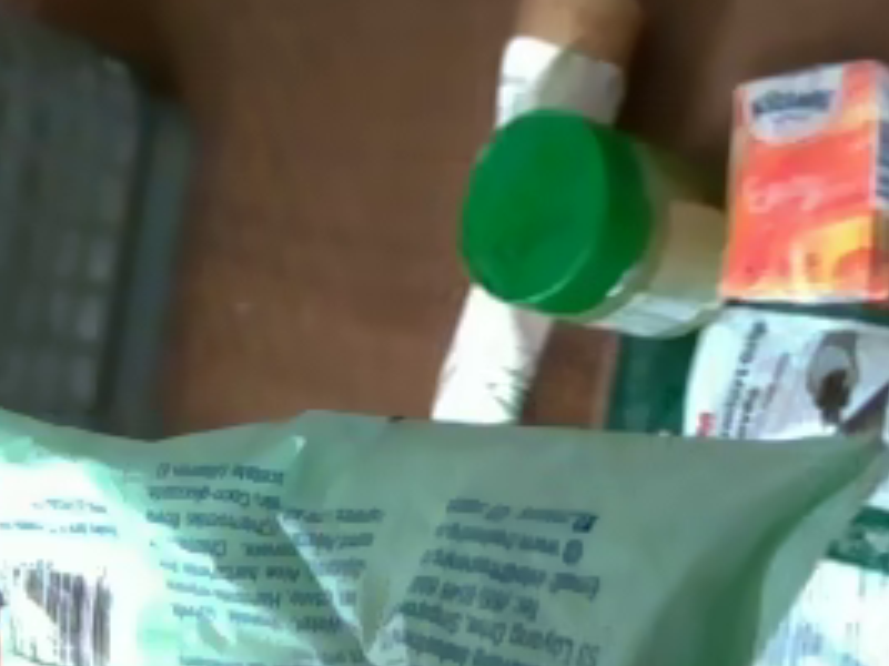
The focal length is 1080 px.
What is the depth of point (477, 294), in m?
0.45
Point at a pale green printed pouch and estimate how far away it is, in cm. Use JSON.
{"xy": [274, 574], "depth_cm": 10.1}
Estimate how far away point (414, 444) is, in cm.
10.0
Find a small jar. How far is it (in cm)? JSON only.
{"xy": [591, 238], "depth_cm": 33.8}
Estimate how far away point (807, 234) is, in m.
0.35
